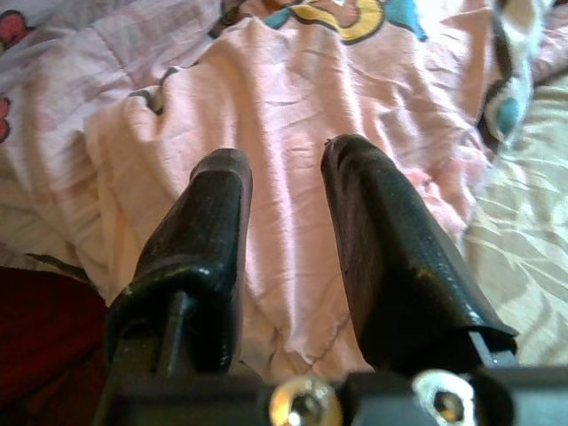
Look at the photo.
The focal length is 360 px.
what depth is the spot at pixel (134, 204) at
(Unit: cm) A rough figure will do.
24 centimeters.
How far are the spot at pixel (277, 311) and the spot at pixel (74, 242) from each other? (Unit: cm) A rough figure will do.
18 centimeters.
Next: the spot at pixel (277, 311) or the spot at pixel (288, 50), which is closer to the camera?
The spot at pixel (277, 311).
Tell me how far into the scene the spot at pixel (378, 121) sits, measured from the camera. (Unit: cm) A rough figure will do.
24 centimeters.
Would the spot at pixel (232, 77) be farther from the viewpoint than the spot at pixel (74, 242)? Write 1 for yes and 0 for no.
0
